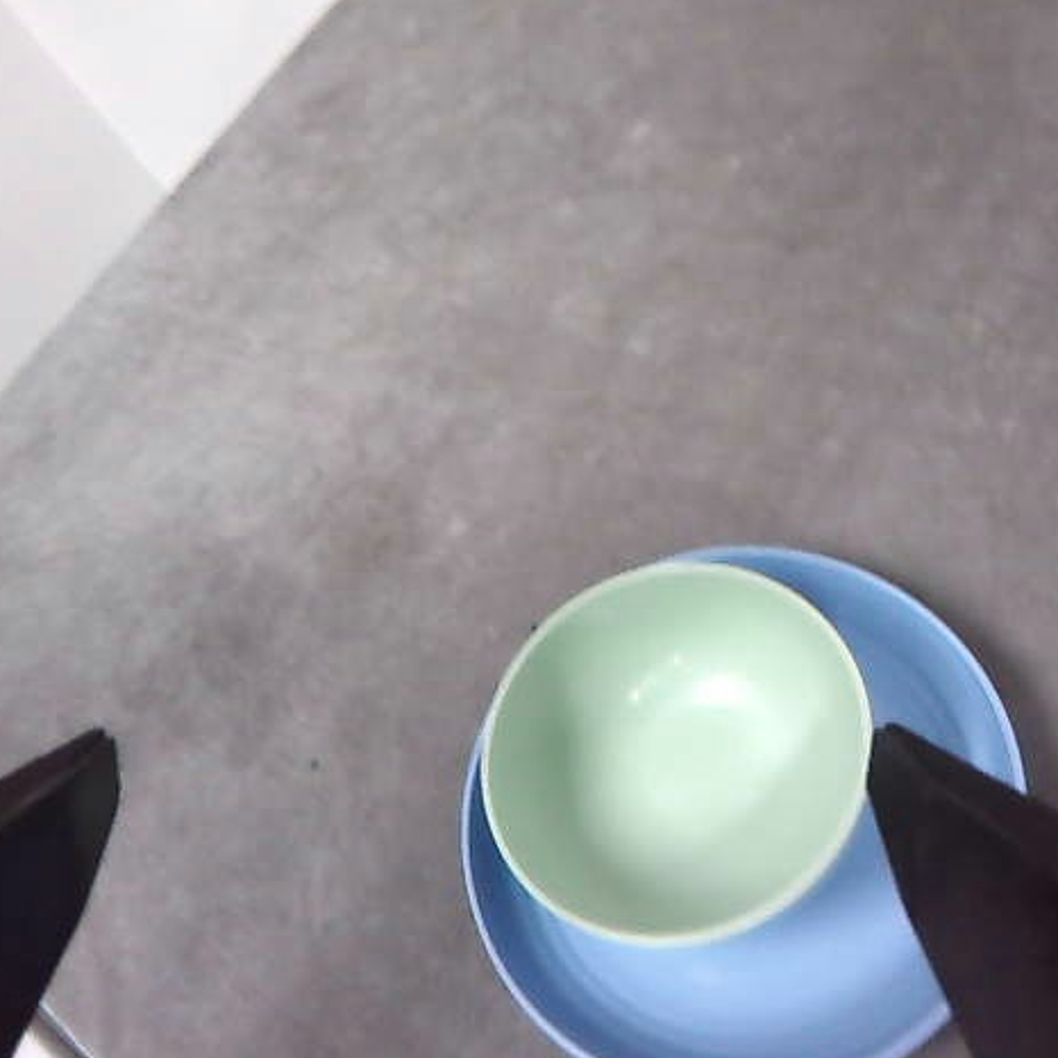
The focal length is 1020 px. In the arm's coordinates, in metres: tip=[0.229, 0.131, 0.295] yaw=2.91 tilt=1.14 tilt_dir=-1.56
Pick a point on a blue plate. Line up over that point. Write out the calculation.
Blue plate: pixel (829, 981)
Going straight down, the gripper lands: below the image
Gap right in the image ≈ -0.011 m
Gap up in the image ≈ 0.048 m
Image right, in the arm's axes = (cos(yaw), sin(yaw)) = (cos(2.91), sin(2.91)) = (-0.973, 0.230)
Image up, in the arm's axes = (-sin(yaw), cos(yaw)) = (-0.230, -0.973)
Move = gap right × image right + gap up × image up = -0.011 × (-0.973, 0.230) + 0.048 × (-0.230, -0.973) = (0.000, -0.049) m
New position = tip + move = (0.229, 0.131) + (0.000, -0.049) = (0.229, 0.082) m
Length of the move = √(0.000² + (-0.049)²) = 0.049 m
Lined up to begin with (within 0.02 m)? 0.049 ≥ 0.02, so no
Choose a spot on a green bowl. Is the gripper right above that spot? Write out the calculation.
Green bowl: pixel (673, 766)
Going straight down, the gripper lands: below the image
Gap right in the image ≈ -0.053 m
Gap up in the image ≈ 0.128 m
Image right, in the arm's axes = (cos(yaw), sin(yaw)) = (cos(2.91), sin(2.91)) = (-0.973, 0.230)
Image up, in the arm's axes = (-sin(yaw), cos(yaw)) = (-0.230, -0.973)
Move = gap right × image right + gap up × image up = -0.053 × (-0.973, 0.230) + 0.128 × (-0.230, -0.973) = (0.022, -0.137) m
New position = tip + move = (0.229, 0.131) + (0.022, -0.137) = (0.251, -0.006) m
Length of the move = √(0.022² + (-0.137)²) = 0.139 m
Lined up (within 0.02 m)? 0.139 ≥ 0.02, so no
